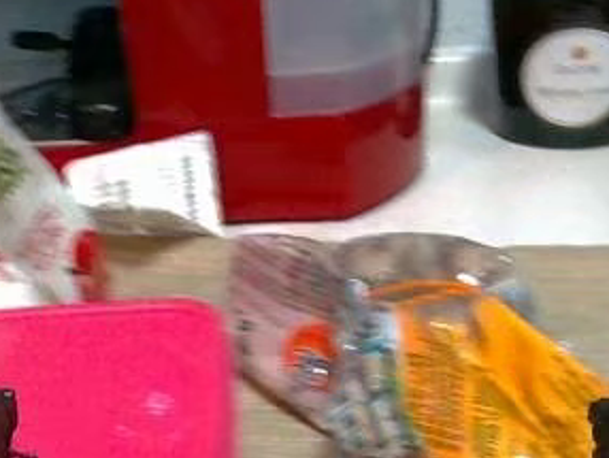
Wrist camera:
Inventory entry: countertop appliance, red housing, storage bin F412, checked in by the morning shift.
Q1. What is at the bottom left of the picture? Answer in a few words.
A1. A bright pink, flat object with rounded corners

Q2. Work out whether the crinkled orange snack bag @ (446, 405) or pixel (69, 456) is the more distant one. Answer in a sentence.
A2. Of the crinkled orange snack bag @ (446, 405) and pixel (69, 456), the one sitting further away is the crinkled orange snack bag @ (446, 405).

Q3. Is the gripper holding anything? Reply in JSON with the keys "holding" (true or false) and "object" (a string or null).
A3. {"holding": false, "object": null}

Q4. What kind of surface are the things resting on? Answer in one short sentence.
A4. They are on a countertop that is white toward the back and has a tan, wood-look area in front.

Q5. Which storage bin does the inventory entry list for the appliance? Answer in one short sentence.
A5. The appliance is listed in storage bin F412.

